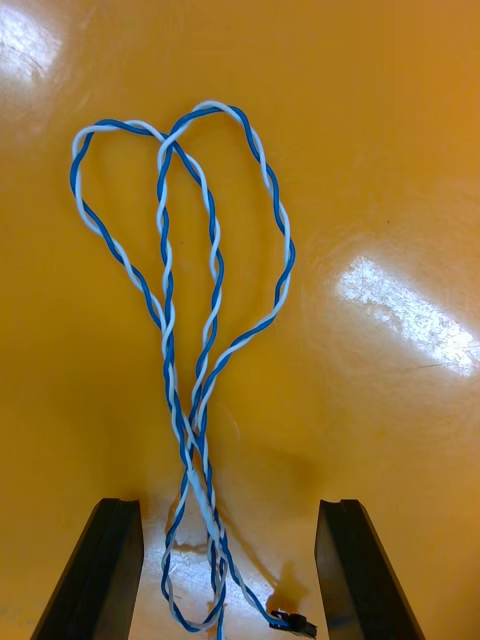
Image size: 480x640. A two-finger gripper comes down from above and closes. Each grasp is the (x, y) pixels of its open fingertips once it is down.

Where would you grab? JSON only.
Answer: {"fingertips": [[42, 240], [161, 195]]}

